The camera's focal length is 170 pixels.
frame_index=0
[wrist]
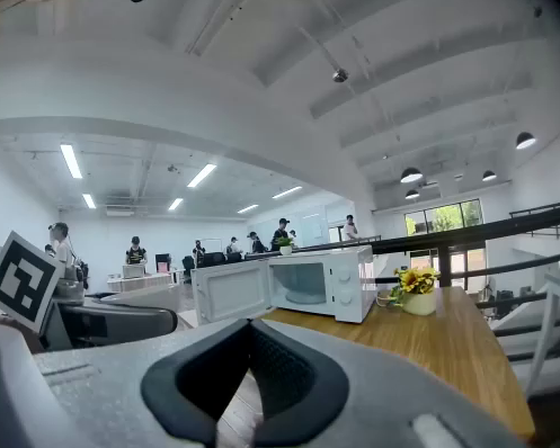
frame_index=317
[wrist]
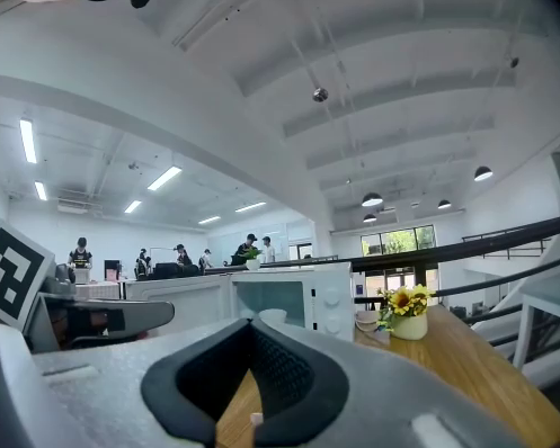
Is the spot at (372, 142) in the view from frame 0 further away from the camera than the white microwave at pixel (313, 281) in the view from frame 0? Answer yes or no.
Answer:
Yes.
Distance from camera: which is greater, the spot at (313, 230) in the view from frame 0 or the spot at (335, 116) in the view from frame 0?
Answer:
The spot at (313, 230) in the view from frame 0.
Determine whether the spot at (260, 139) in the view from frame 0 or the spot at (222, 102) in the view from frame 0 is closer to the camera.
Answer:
The spot at (222, 102) in the view from frame 0.
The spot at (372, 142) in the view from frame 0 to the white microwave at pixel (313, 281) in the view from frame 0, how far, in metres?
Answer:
4.64 m.
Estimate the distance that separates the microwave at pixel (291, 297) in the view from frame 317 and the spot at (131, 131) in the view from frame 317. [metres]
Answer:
1.77 m.
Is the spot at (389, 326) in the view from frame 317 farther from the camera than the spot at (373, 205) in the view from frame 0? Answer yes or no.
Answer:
No.
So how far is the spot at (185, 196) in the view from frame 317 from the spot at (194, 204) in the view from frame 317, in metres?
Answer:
0.52 m.
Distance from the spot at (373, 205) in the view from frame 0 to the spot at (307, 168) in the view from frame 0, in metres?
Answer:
4.05 m.
